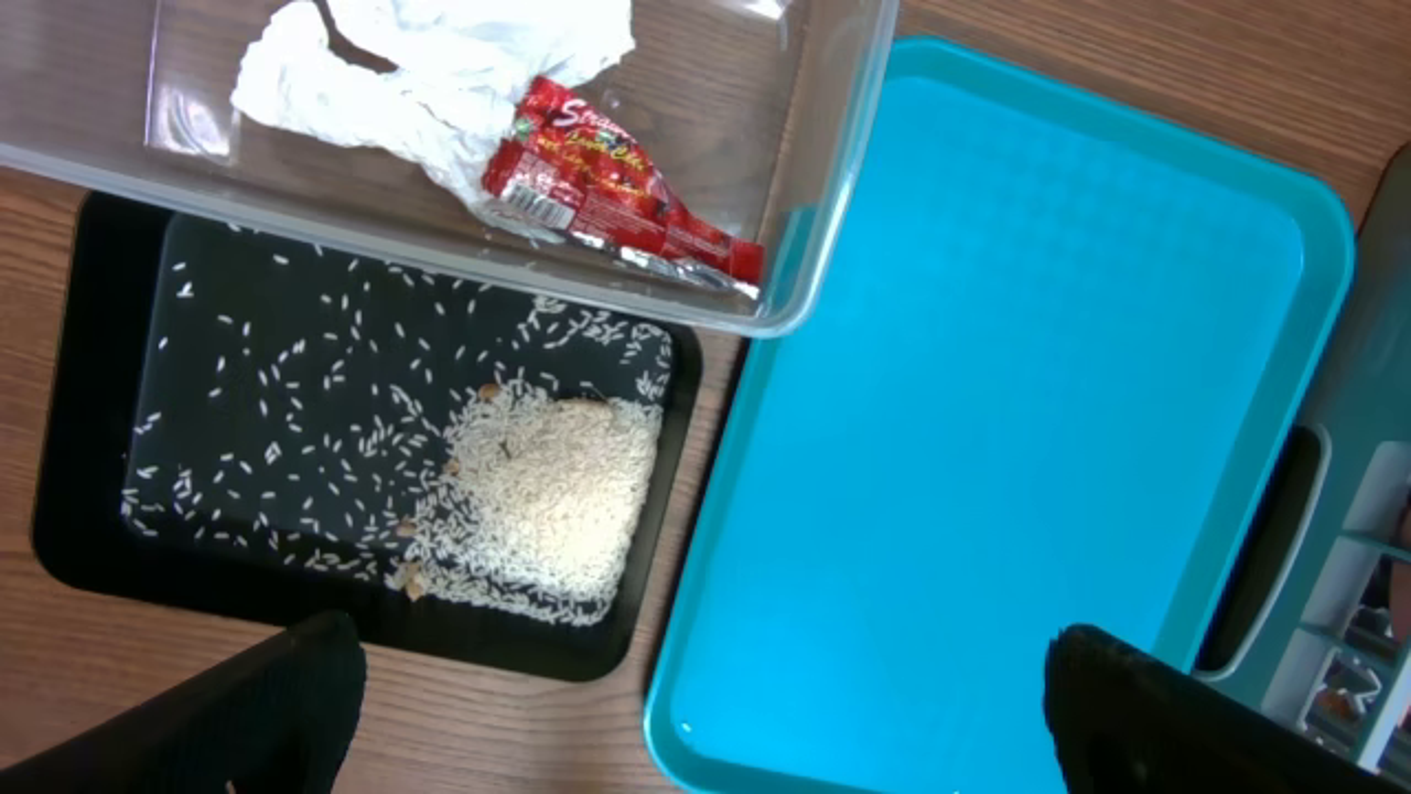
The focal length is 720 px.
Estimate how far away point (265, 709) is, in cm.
7.5
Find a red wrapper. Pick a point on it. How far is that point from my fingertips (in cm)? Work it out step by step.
Where the fingertips would meet: pixel (700, 653), depth ≈ 9.5 cm
Red wrapper: pixel (569, 173), depth ≈ 32.4 cm
Forward = object depth − fingertip depth = 32.4 − 9.5 = 22.9 cm
Right of the fingertips ≈ -6.2 cm
Down from the fingertips ≈ -13.6 cm
Distance = √(forward² + right² + down²) = √(22.9² + (-6.2)² + (-13.6)²) = 27.3 cm
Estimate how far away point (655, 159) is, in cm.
34.8
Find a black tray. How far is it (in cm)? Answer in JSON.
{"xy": [100, 559], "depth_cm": 34.5}
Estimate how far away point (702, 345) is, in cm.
36.7
